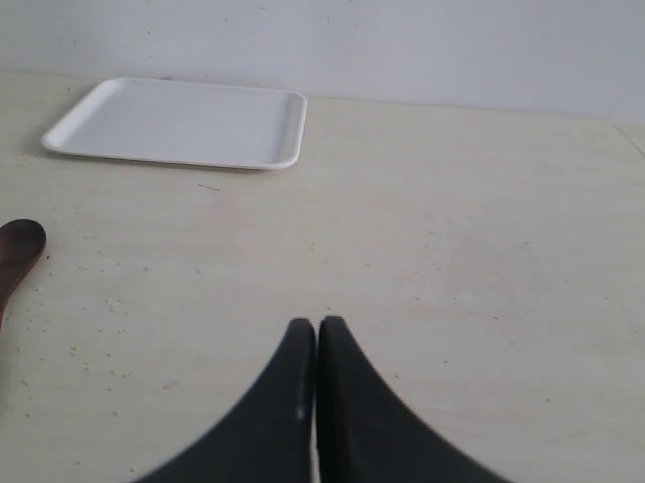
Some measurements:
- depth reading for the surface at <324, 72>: 642 millimetres.
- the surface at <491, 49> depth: 607 millimetres.
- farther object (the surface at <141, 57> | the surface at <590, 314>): The surface at <141, 57>.
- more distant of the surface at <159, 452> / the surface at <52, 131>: The surface at <52, 131>.
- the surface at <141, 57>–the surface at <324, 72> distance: 235 millimetres.
